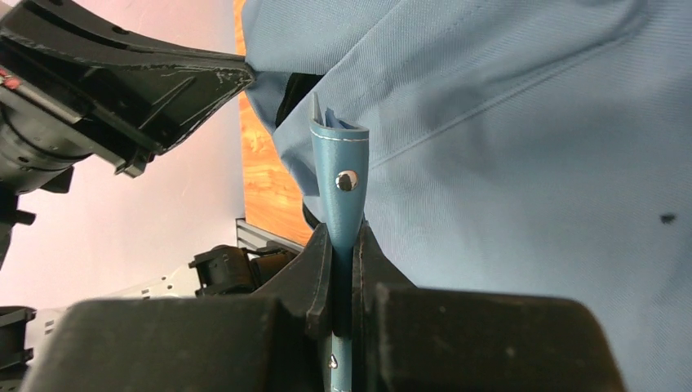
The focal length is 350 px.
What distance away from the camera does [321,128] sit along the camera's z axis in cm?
10.3

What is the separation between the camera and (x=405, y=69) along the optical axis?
0.200 meters

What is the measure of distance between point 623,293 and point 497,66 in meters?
0.122

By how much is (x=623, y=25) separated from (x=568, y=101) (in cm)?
3.4

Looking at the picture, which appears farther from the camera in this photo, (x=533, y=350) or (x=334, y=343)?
(x=334, y=343)

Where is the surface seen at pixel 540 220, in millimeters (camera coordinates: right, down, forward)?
(107, 15, 187)

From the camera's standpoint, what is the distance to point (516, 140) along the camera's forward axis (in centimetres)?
18.3

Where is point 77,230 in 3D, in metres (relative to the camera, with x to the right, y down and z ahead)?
(-0.499, 0.069, 0.652)

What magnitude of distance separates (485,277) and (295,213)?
0.392 m

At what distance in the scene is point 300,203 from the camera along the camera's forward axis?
21.58 inches

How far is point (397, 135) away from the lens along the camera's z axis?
0.756ft

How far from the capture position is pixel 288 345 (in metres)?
0.051

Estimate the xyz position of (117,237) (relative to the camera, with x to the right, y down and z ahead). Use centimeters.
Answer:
(-44.7, 8.6, 68.9)

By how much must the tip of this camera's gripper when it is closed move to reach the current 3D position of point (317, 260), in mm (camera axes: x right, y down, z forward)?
(-2, 2, -45)

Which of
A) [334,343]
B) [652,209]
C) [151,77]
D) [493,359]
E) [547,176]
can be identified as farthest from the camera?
[151,77]

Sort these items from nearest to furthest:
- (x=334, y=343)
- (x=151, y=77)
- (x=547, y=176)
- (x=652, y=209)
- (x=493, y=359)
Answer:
1. (x=493, y=359)
2. (x=334, y=343)
3. (x=652, y=209)
4. (x=547, y=176)
5. (x=151, y=77)

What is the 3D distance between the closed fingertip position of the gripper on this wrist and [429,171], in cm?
9.9

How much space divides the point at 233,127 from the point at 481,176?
68.5cm

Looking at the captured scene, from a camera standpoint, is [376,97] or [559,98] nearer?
[559,98]

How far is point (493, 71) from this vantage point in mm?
173

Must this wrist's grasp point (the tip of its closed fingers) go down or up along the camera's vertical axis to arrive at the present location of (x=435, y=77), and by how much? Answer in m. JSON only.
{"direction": "up", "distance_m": 0.083}

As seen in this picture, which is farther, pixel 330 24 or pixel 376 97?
pixel 376 97

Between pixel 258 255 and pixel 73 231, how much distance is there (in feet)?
1.246

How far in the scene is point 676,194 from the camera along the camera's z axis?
14.4 cm

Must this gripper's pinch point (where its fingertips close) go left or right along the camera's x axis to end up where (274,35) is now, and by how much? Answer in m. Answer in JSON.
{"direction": "left", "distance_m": 0.035}

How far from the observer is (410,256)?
9.91 inches

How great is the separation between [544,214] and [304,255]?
143mm
